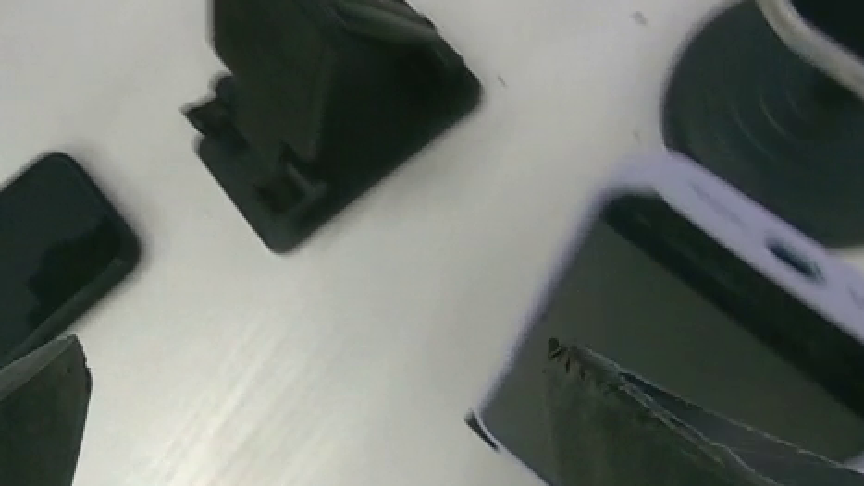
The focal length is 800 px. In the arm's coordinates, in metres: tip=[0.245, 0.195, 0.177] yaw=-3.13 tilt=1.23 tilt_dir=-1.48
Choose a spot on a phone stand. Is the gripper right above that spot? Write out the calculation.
Phone stand: at (765, 119)
Where the gripper would land: (407, 450)
Offset right in the image ≈ 0.140 m
Offset up in the image ≈ 0.117 m
Image right, in the arm's axes = (cos(yaw), sin(yaw)) = (cos(-3.13), sin(-3.13)) = (-1.000, -0.012)
Image up, in the arm's axes = (-sin(yaw), cos(yaw)) = (0.012, -1.000)
Move = offset right * image right + offset up * image up = 0.140 * (-1.000, -0.012) + 0.117 * (0.012, -1.000) = (-0.139, -0.119) m
Goal = tip + move = (0.245, 0.195) + (-0.139, -0.119) = (0.106, 0.076) m
Length of the move = sqrt((-0.139)^2 + (-0.119)^2) = 0.183 m
Lined up (within 0.02 m)? 0.183 >= 0.02, so no
